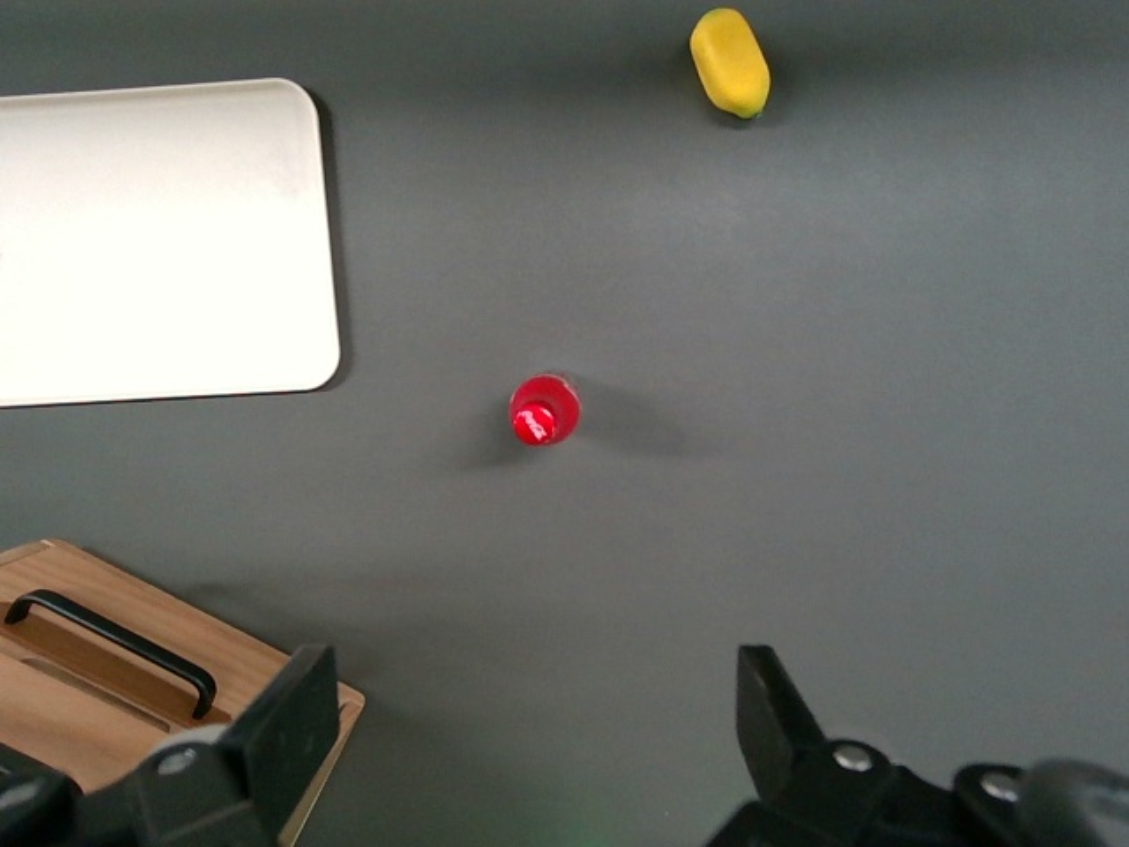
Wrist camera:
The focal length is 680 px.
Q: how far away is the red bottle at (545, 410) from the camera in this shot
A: Around 44.8 centimeters.
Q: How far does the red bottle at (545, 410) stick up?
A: Around 18.5 centimeters.
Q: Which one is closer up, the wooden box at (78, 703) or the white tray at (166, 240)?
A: The wooden box.
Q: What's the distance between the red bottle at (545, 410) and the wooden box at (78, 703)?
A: Around 39.8 centimeters.
